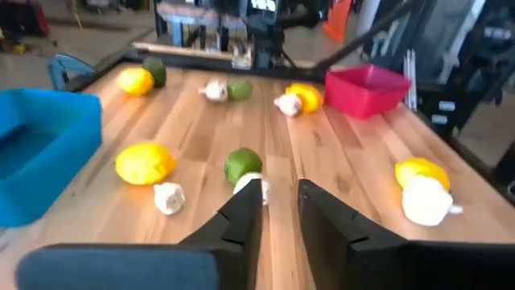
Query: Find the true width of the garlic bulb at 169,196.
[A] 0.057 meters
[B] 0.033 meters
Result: [B]
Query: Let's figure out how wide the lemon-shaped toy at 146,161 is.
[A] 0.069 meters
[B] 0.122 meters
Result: [A]
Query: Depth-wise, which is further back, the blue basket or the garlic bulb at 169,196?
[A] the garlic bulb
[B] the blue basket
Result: [B]
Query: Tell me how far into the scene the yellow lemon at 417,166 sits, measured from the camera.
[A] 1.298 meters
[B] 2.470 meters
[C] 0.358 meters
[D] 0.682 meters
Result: [C]
